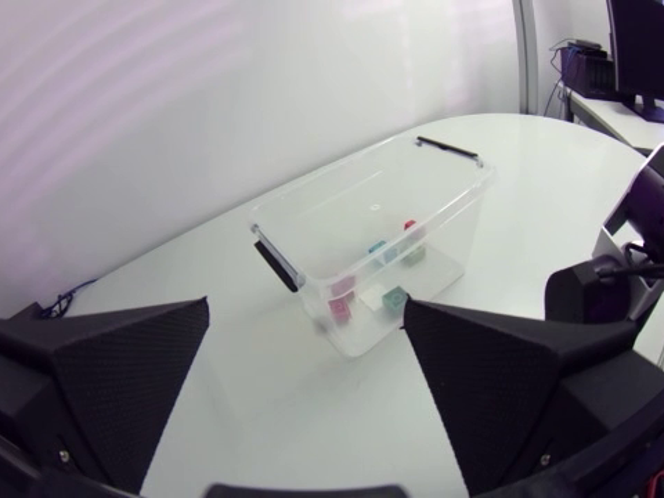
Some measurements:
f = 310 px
**From this vantage point, how far off is the container seen at column 339, row 180?**
~43.5 cm

**So how far away from us is point column 342, row 475 in this picture?**
~28.1 cm

**Say which is nearer to the lens: point column 208, row 425 or point column 43, row 292.**
point column 208, row 425

